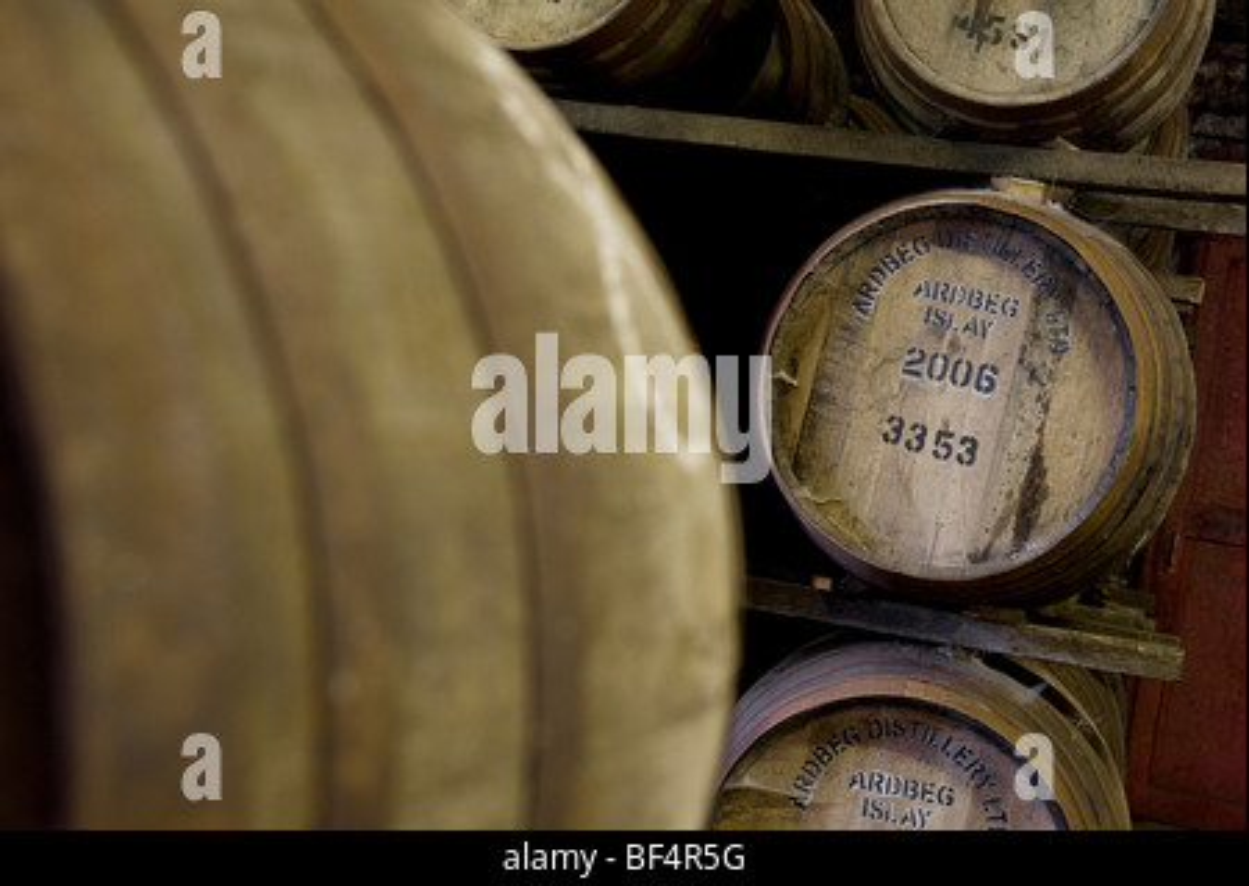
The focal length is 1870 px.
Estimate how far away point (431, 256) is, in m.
1.48
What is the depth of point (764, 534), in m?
3.58
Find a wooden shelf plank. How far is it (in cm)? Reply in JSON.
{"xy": [975, 631], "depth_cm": 278.2}
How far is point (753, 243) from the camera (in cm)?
364.6
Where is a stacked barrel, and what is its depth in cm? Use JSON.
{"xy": [978, 398], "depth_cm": 273.6}
